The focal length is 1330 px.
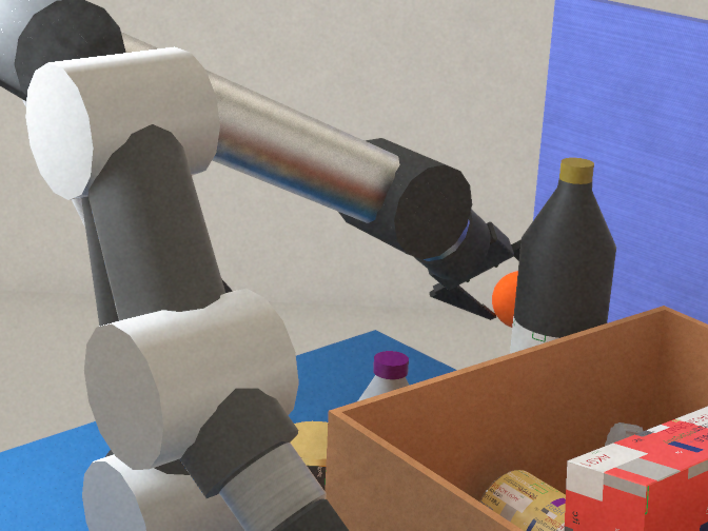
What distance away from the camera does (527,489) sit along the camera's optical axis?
3.707ft

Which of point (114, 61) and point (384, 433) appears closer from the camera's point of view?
point (114, 61)

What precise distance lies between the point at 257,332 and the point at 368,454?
205 mm

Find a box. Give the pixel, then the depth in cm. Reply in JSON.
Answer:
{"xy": [677, 475], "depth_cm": 96.5}

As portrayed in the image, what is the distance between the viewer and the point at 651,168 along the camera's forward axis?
161.4cm

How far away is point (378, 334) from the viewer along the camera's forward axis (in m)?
1.599

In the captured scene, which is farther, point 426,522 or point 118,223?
point 426,522

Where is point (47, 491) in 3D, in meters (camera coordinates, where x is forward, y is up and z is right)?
(1.233, -0.210, -0.285)

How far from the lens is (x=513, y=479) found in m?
1.143

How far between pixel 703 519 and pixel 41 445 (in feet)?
2.133

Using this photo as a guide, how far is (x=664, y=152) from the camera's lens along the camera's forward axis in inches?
62.79

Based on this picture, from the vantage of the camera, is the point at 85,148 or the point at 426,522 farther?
the point at 426,522

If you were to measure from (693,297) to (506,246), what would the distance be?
1.249ft

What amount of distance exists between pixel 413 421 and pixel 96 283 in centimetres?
29.7

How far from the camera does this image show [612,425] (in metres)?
1.276

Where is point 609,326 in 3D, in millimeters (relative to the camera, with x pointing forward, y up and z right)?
(1226, -56, 234)

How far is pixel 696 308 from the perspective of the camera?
5.274 feet

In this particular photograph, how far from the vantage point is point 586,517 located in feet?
3.211
